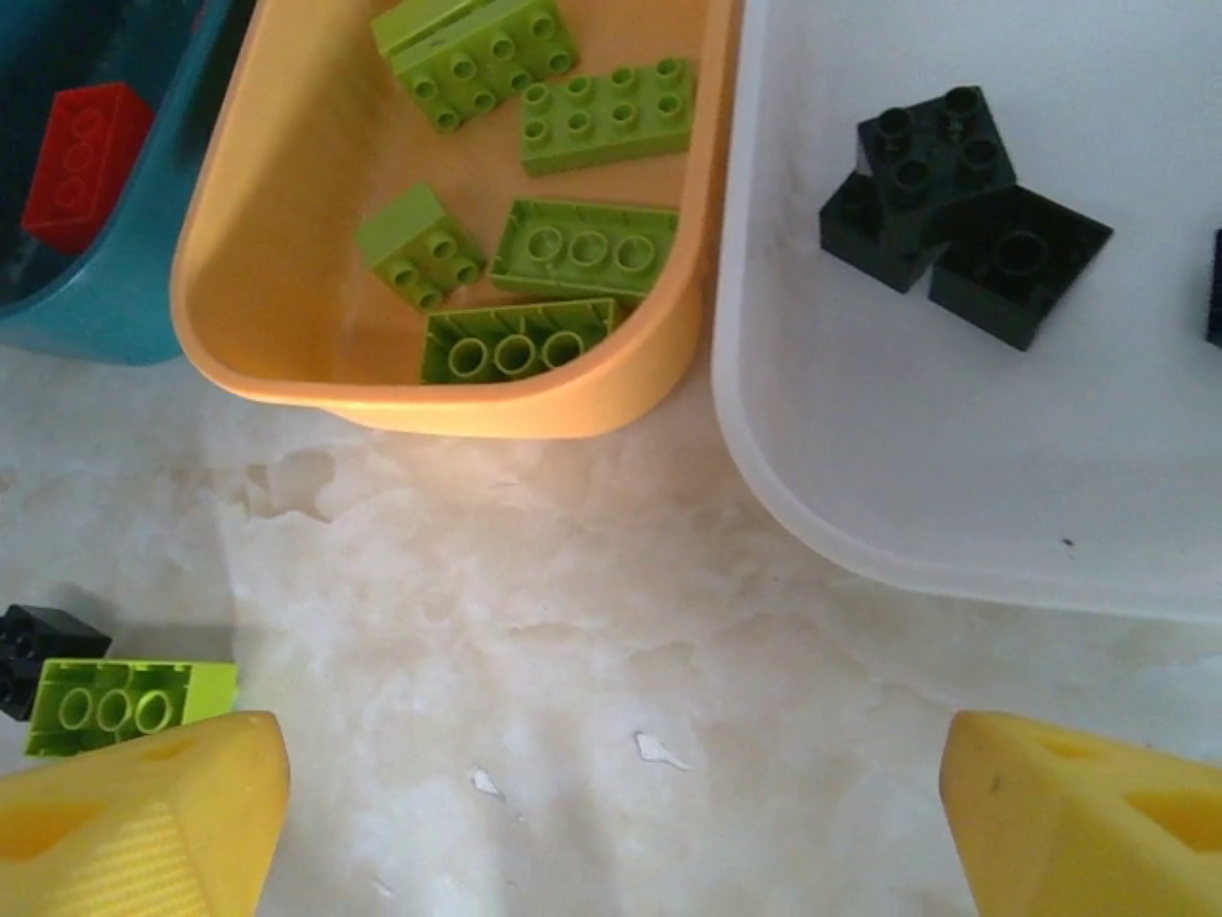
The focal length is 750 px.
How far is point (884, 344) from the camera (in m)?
0.223
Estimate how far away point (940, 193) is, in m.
0.187
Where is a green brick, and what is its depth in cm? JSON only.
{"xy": [125, 703], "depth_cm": 24.5}
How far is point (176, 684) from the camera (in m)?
0.240
